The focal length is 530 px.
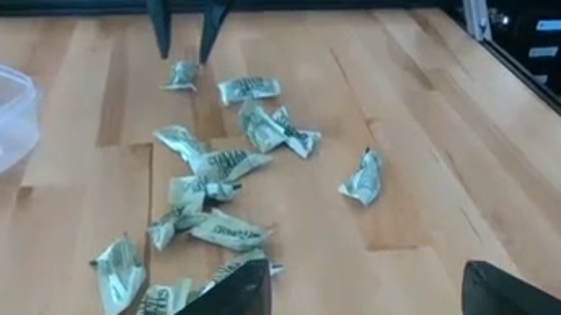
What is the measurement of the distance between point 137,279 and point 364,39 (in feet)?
1.313

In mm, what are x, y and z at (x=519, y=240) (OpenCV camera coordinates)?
(157, 55, 334)

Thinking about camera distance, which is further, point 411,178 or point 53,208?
point 411,178

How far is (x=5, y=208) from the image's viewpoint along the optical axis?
354 mm

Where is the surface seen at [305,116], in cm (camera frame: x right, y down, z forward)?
(2.3, -3.4, 45.8)

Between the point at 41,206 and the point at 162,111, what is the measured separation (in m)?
0.136

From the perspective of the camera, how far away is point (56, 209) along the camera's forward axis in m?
0.354

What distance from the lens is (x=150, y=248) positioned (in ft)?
1.066

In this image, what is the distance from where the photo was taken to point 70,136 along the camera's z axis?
0.425 m

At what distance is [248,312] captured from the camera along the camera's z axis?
8.2cm

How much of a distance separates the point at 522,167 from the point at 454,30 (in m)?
0.280

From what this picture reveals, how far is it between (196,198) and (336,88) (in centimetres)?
20.4

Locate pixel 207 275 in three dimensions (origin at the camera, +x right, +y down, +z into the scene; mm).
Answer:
(-42, 68, 308)

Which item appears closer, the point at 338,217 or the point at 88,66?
the point at 338,217

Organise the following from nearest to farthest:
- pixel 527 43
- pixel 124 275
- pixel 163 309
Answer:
pixel 163 309
pixel 124 275
pixel 527 43

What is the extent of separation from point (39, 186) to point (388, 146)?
0.258m

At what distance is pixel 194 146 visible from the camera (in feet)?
1.339

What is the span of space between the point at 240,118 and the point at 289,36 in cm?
18.5

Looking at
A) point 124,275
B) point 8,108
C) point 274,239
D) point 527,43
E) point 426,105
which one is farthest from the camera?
point 527,43

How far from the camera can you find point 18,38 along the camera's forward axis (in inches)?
22.39

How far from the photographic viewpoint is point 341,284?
30.2cm

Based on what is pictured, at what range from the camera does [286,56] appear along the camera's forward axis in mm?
555

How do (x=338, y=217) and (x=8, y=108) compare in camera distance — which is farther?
(x=8, y=108)
